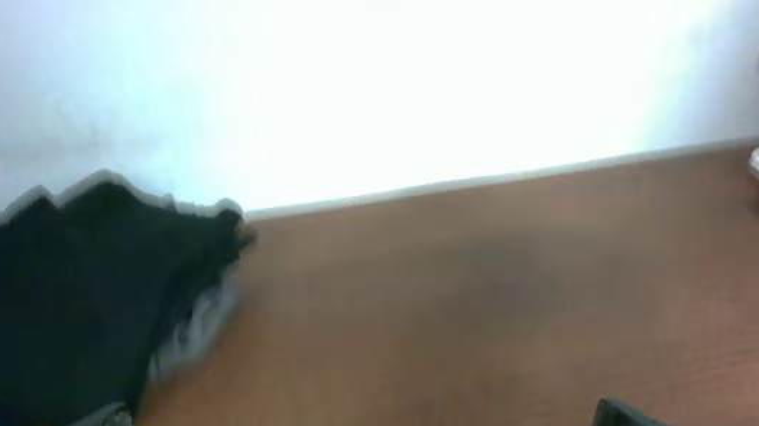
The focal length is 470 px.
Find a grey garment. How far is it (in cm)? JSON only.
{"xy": [184, 351], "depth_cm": 40.6}
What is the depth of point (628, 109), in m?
0.719
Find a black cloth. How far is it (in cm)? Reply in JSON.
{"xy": [49, 298], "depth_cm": 37.7}
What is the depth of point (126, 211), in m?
0.506
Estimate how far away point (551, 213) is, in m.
0.627
